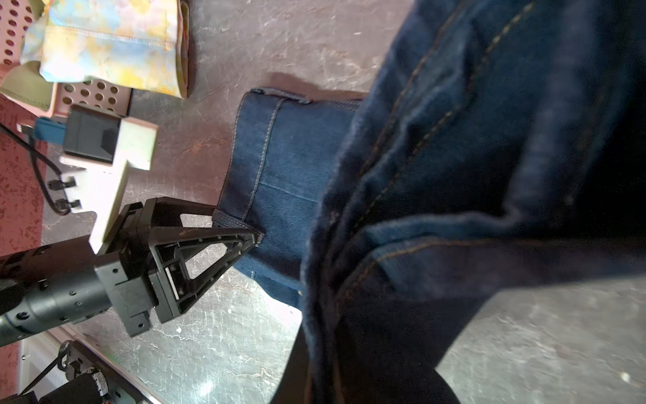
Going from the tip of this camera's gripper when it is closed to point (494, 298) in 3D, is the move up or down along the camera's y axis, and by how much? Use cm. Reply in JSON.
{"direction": "down", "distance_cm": 3.0}

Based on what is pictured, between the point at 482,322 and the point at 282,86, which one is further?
the point at 282,86

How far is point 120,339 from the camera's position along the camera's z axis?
1.242ft

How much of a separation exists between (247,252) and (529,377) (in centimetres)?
25.8

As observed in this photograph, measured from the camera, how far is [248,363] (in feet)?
0.931

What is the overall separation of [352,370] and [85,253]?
203mm

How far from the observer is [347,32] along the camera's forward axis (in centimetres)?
22.7

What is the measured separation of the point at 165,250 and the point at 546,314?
0.962ft

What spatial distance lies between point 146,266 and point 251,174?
11.0cm

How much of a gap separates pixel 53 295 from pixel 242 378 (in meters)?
0.221

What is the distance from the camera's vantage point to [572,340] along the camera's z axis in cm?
17.3

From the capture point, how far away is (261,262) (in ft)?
0.729

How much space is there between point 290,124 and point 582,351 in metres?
0.318

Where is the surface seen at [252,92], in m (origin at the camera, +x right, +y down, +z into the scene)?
(-0.073, -0.106, 0.248)

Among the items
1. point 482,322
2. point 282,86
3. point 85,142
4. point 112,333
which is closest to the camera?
point 85,142

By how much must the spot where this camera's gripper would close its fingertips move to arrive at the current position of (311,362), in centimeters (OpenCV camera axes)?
(-0.1, -0.4, -2.6)

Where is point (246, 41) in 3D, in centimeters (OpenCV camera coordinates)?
(-8.6, -17.2, 27.0)

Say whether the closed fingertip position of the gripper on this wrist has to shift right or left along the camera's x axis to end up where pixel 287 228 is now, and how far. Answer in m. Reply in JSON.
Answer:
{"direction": "left", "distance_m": 0.029}

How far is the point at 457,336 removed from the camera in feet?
0.731

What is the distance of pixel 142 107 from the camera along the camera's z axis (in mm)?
341

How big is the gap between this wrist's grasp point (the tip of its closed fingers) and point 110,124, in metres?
0.175

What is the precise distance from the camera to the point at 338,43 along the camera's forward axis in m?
0.231

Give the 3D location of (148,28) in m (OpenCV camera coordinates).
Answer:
(-0.203, -0.187, 0.271)

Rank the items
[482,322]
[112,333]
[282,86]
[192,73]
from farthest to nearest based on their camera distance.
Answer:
1. [112,333]
2. [192,73]
3. [282,86]
4. [482,322]

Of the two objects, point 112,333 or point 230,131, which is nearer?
point 230,131

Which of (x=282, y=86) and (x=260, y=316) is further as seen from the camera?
(x=260, y=316)

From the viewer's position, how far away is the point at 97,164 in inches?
5.98
